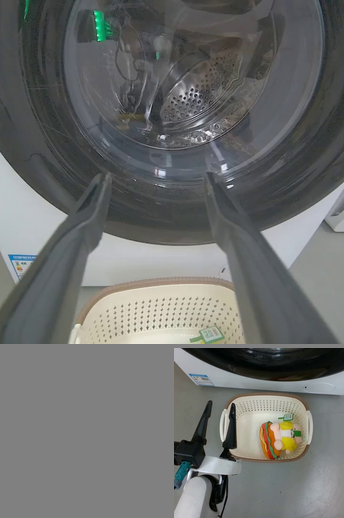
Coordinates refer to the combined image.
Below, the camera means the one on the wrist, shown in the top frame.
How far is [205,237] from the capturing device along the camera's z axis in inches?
14.51

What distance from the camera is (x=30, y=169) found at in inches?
11.19

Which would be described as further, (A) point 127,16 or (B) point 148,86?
(B) point 148,86

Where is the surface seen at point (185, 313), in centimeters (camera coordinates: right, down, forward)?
(2.4, 27.3, 45.4)

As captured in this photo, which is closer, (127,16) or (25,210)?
(127,16)

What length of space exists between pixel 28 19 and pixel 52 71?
55 millimetres

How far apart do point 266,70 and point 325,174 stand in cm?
16.3

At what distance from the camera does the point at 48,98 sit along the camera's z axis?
0.262 meters

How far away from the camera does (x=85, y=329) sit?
0.346 meters

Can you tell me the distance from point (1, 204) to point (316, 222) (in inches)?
21.78

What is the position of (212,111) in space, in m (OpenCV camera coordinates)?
(0.058, -0.088, 0.341)

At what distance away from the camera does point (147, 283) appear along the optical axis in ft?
1.317

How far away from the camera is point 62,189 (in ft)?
0.994

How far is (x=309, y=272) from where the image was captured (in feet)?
2.120

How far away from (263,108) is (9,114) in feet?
1.058

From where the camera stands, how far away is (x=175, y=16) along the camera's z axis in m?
0.259

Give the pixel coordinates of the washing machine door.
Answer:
[193, 120]

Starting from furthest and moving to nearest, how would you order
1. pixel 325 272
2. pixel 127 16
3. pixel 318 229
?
pixel 318 229 > pixel 325 272 > pixel 127 16
